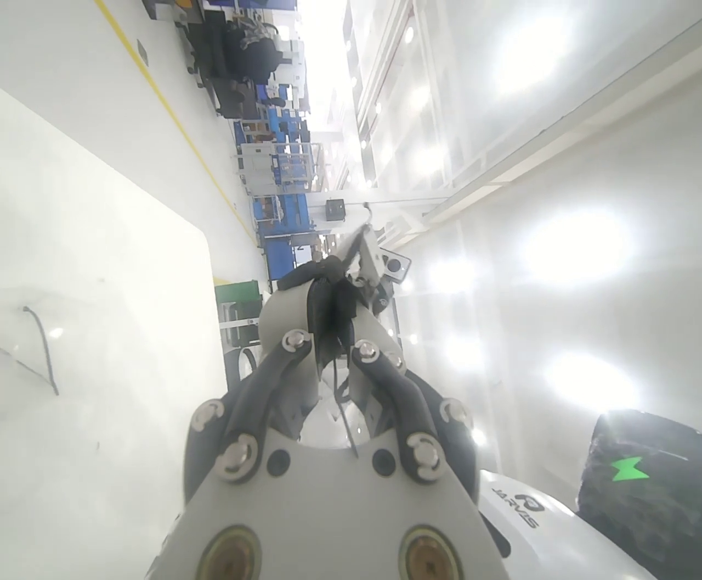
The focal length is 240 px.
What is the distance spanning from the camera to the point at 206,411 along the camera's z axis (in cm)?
7.2

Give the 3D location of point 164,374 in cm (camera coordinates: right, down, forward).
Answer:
(-31.9, 15.9, 45.2)

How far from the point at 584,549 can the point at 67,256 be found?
28.88 inches

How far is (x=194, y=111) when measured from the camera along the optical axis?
279.0 cm

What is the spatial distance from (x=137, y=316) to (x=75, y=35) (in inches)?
72.28

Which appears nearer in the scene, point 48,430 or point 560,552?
point 48,430

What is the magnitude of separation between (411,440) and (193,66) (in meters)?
4.126

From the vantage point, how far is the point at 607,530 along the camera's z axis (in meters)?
0.383

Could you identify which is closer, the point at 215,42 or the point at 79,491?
the point at 79,491

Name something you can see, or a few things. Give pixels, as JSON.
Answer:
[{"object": "loose black zip tie", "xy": [45, 346]}, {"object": "thin black strip", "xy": [350, 434]}]

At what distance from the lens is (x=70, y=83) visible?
1.165 metres

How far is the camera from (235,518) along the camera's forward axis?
0.165 ft

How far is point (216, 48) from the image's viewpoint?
2.792 metres

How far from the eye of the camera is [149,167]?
1782 mm

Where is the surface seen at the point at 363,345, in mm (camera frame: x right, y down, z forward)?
(10, 22, 93)

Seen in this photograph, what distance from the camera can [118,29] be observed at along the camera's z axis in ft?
5.146

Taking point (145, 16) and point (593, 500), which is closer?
point (593, 500)
